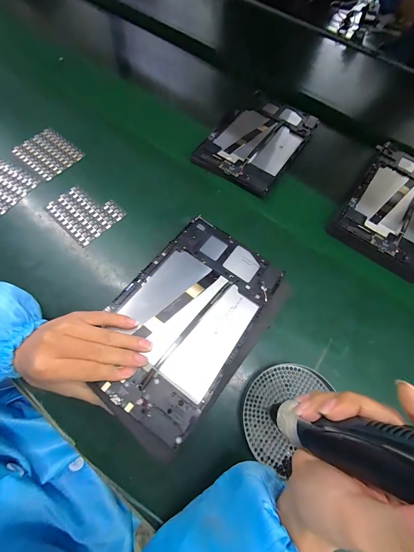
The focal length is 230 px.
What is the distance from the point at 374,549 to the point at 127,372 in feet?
0.670

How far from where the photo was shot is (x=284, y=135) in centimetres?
44.3

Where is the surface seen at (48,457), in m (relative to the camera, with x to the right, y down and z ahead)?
(-0.204, 0.234, 0.299)

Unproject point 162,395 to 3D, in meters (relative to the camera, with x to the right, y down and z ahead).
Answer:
(-0.045, 0.122, 0.237)

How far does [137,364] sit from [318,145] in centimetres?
56.1

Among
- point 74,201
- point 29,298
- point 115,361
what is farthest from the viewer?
point 74,201

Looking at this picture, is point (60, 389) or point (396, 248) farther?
point (396, 248)

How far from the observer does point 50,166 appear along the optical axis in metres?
0.384

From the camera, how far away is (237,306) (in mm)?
288

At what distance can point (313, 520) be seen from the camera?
139mm

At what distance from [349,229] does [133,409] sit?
376mm

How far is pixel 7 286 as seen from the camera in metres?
0.257

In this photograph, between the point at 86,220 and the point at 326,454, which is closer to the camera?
the point at 326,454

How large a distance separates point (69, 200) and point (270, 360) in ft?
1.233

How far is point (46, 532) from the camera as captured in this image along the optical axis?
0.270 meters

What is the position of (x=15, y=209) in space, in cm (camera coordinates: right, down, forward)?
(-29.0, -10.0, 35.2)

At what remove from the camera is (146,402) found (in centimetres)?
23.2

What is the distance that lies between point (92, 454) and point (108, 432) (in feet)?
0.079

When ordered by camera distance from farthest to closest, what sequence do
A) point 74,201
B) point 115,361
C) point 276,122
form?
1. point 276,122
2. point 74,201
3. point 115,361

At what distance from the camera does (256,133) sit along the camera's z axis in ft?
1.433

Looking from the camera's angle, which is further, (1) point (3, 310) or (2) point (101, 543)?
(2) point (101, 543)

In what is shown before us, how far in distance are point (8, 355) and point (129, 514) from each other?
0.275 metres

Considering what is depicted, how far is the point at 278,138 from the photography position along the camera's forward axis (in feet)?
1.448
